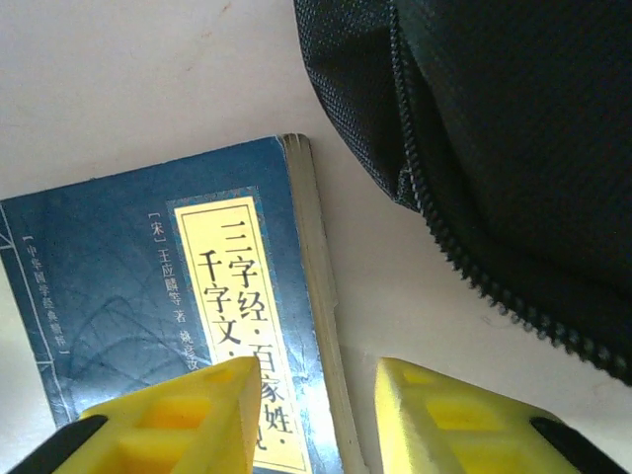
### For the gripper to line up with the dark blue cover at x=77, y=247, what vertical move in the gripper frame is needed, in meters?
up by 0.007 metres

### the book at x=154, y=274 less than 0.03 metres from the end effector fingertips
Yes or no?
no

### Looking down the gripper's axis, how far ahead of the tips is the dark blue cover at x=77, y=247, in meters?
0.051 metres

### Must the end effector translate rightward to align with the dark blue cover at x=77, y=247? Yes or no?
no

